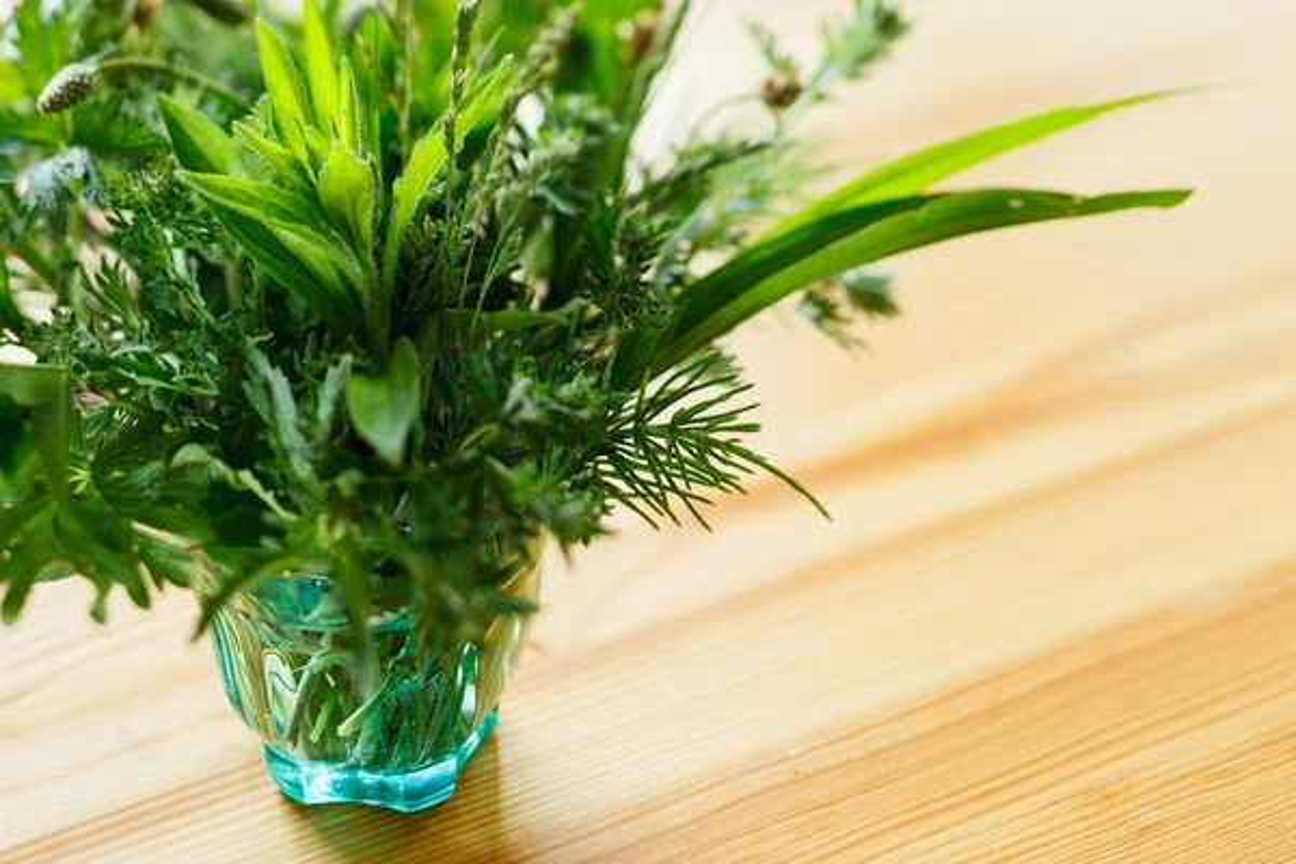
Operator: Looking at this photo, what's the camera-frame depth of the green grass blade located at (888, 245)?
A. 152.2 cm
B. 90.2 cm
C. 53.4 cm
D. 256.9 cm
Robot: C
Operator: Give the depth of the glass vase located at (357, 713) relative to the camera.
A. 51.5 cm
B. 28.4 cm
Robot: A
